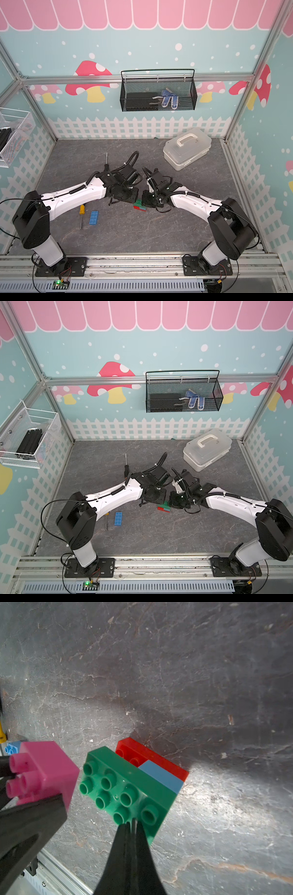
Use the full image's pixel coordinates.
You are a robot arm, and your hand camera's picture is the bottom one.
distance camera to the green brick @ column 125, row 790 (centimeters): 10.1
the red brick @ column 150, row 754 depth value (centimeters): 14.7
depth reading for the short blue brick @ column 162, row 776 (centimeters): 12.3
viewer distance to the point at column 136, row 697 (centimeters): 15.0
